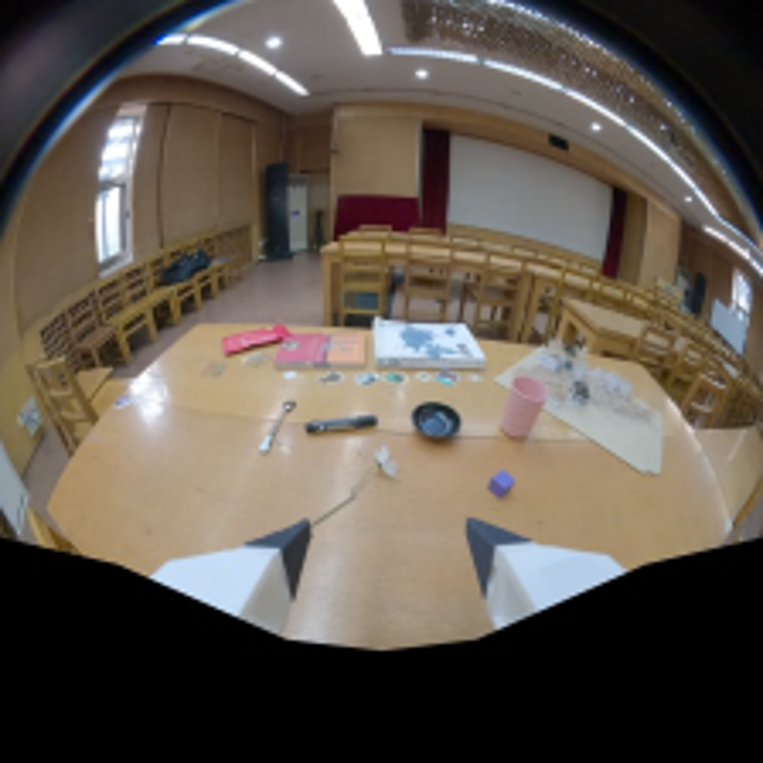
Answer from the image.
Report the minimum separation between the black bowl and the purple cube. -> around 11.7 cm
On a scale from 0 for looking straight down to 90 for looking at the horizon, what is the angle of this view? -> around 55°
